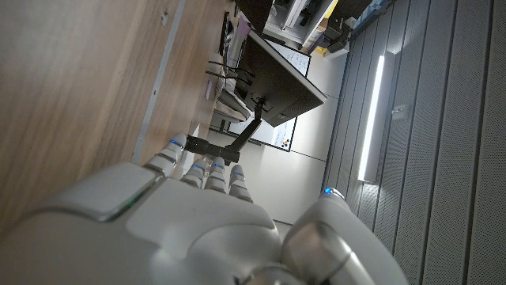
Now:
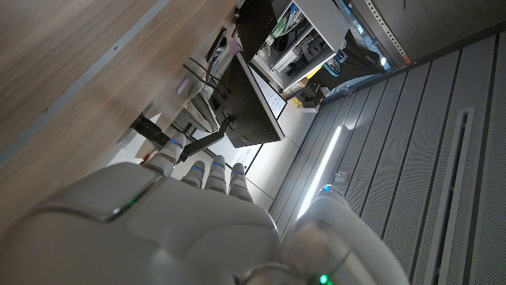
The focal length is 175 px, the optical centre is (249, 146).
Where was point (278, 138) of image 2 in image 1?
[320, 101]
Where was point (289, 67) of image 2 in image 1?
[302, 16]
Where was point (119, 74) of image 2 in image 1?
[163, 112]
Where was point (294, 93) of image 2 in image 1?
[315, 41]
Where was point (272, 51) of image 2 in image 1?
[277, 7]
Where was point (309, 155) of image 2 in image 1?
[353, 102]
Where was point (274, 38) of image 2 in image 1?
out of view
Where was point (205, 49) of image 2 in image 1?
[216, 43]
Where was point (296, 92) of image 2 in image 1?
[318, 39]
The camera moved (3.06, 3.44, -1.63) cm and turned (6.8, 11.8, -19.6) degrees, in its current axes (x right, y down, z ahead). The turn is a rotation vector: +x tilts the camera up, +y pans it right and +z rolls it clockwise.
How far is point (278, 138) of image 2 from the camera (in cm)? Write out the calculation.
In image 1: (320, 101)
Lens distortion: small
Corrected for the turn = (320, 101) rotated by (-6.8, -11.8, 19.6) degrees = (287, 143)
Shift in x = 287 - 278 = 9 px, too small to triangulate
Depth ~ 74.7 cm
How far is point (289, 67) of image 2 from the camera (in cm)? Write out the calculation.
In image 1: (302, 16)
Lens distortion: small, but non-square pixels can throw off triangulation
Depth ~ 237.5 cm
